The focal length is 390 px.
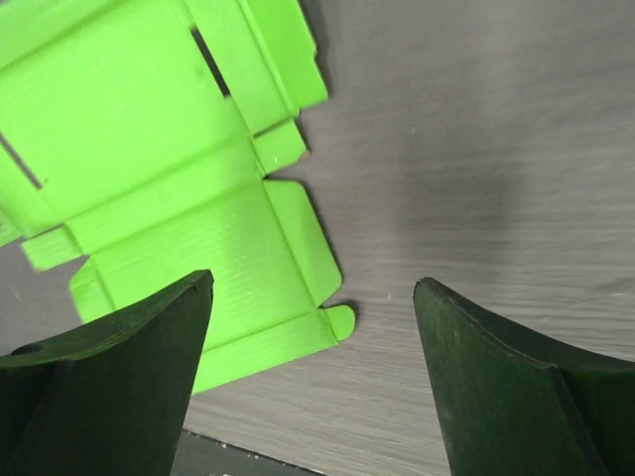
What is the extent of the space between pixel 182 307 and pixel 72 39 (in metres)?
0.156

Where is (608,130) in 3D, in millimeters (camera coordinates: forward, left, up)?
(146, -110, 41)

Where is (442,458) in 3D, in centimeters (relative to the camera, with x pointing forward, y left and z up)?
(21.5, -6.9, -12.3)

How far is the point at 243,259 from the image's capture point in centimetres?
21.8

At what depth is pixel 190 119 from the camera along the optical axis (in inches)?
7.80

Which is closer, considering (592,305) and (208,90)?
(592,305)

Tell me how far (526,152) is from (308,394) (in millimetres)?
185

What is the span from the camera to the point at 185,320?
0.402 ft

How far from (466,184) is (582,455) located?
129 mm

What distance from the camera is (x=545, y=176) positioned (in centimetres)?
15.9

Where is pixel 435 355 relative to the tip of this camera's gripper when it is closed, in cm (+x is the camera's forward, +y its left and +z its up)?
(-2.5, -4.0, -2.0)

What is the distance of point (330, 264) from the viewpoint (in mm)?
211

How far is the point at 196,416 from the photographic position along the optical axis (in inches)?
11.97

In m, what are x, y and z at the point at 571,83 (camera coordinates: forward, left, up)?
(0.147, -0.097, 0.059)

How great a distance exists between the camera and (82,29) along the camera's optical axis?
0.184 m

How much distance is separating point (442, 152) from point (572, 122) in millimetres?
51

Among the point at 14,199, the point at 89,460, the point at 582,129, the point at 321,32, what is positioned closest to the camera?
the point at 89,460

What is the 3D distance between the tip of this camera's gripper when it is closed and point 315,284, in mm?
66

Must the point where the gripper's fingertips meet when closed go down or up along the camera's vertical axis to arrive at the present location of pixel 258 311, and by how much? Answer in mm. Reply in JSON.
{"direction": "down", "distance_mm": 25}

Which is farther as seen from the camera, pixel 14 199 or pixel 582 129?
pixel 14 199

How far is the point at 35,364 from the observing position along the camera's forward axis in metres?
0.060

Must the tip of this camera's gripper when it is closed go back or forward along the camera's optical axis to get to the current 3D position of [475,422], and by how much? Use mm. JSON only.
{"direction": "back", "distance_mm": 56}

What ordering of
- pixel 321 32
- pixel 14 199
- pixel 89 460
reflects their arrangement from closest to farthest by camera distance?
pixel 89 460
pixel 321 32
pixel 14 199

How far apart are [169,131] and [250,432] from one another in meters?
0.214

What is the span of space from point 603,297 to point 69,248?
27.4cm

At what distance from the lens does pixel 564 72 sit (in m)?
0.148
